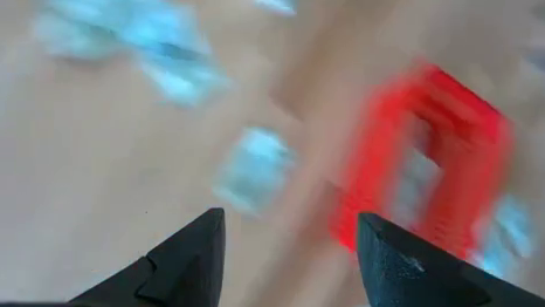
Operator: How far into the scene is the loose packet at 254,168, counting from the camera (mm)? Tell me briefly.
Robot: It's roughly 273 millimeters from the lens.
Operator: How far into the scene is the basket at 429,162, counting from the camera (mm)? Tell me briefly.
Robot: It's roughly 351 millimeters from the lens.
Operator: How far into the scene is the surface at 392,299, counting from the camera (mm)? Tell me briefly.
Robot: It's roughly 90 millimeters from the lens.
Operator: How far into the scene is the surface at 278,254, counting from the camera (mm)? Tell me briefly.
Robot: It's roughly 285 millimeters from the lens.
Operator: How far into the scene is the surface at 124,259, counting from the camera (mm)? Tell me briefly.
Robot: It's roughly 234 millimeters from the lens.
